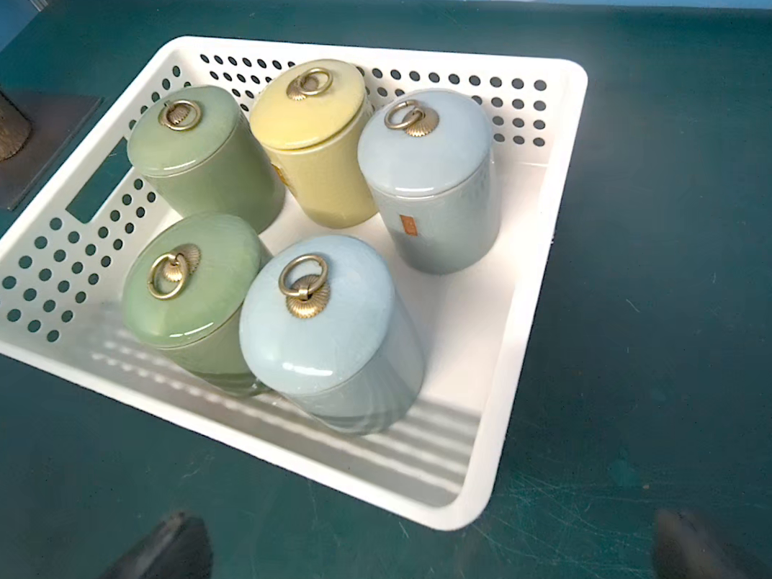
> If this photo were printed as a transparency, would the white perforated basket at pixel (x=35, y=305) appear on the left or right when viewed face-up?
Left
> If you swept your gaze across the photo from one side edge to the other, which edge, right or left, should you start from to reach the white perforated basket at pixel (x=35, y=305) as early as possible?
Left
